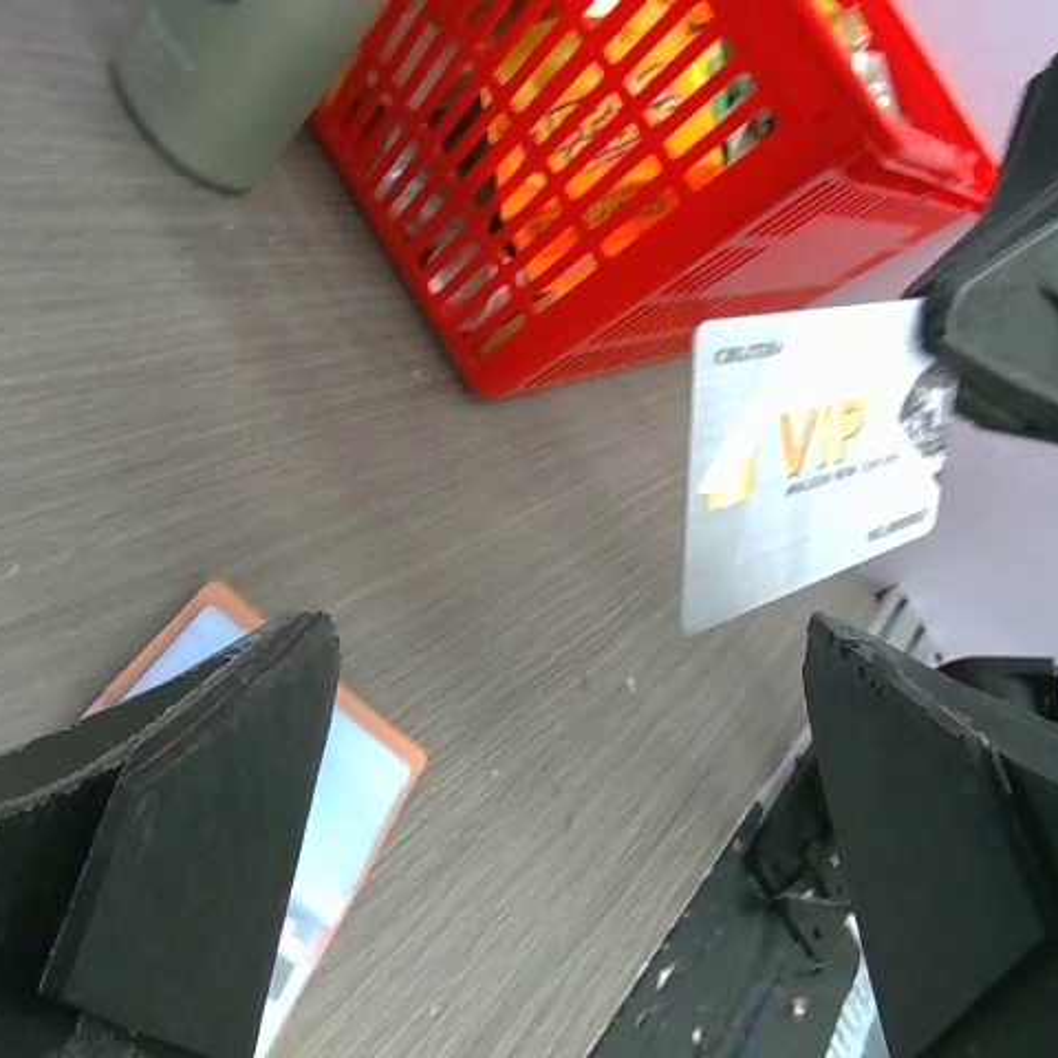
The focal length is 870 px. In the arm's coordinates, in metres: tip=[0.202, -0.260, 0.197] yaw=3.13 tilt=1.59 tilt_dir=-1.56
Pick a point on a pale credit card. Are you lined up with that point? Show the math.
Pale credit card: pixel (818, 406)
Going straight down, the gripper lands at: (147, 899)
Offset right in the picture ≈ 0.020 m
Offset up in the picture ≈ 0.036 m
Picture right, in the arm's axes = (cos(yaw), sin(yaw)) = (cos(3.13), sin(3.13)) = (-1.000, 0.012)
Picture up, in the arm's axes = (-sin(yaw), cos(yaw)) = (-0.012, -1.000)
Move = offset right * picture right + offset up * picture up = 0.020 * (-1.000, 0.012) + 0.036 * (-0.012, -1.000) = (-0.020, -0.036) m
Goal = tip + move = (0.202, -0.260) + (-0.020, -0.036) = (0.182, -0.296) m
Length of the move = sqrt((-0.020)^2 + (-0.036)^2) = 0.041 m
Lined up (within 0.02 m)? 0.041 >= 0.02, so no
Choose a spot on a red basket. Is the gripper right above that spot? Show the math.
Red basket: pixel (530, 148)
Going straight down, the gripper lands at: (147, 899)
Offset right in the picture ≈ 0.022 m
Offset up in the picture ≈ 0.302 m
Picture right, in the arm's axes = (cos(yaw), sin(yaw)) = (cos(3.13), sin(3.13)) = (-1.000, 0.012)
Picture up, in the arm's axes = (-sin(yaw), cos(yaw)) = (-0.012, -1.000)
Move = offset right * picture right + offset up * picture up = 0.022 * (-1.000, 0.012) + 0.302 * (-0.012, -1.000) = (-0.026, -0.302) m
Goal = tip + move = (0.202, -0.260) + (-0.026, -0.302) = (0.176, -0.562) m
Length of the move = sqrt((-0.026)^2 + (-0.302)^2) = 0.303 m
Lined up (within 0.02 m)? 0.303 >= 0.02, so no
